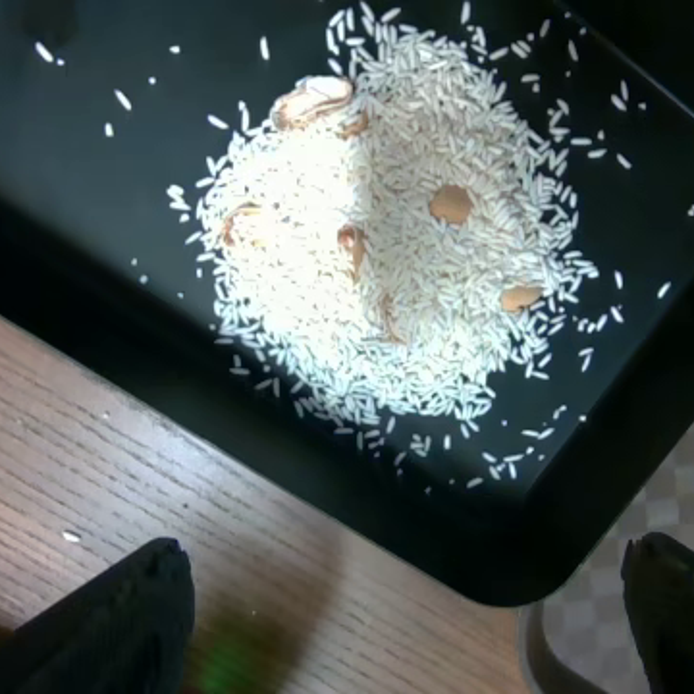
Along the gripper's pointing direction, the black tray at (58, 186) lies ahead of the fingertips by 13.7 cm.
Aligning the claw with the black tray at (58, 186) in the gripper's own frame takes 11.4 cm left and 3.0 cm up.
